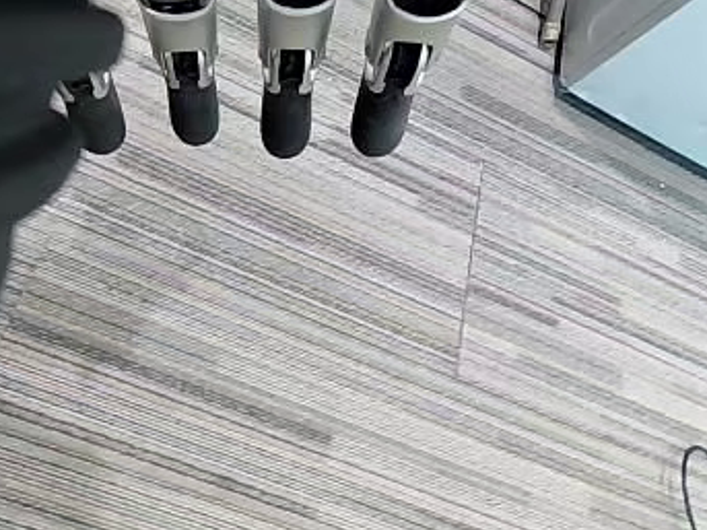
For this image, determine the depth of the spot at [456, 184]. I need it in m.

0.823 meters

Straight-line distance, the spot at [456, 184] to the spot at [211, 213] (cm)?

32.4 centimeters

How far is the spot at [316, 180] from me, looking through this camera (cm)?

72.3 centimeters

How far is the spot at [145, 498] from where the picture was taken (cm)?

53.0 centimeters

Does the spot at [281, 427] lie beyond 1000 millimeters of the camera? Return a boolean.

False

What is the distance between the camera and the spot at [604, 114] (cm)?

99.8 centimeters

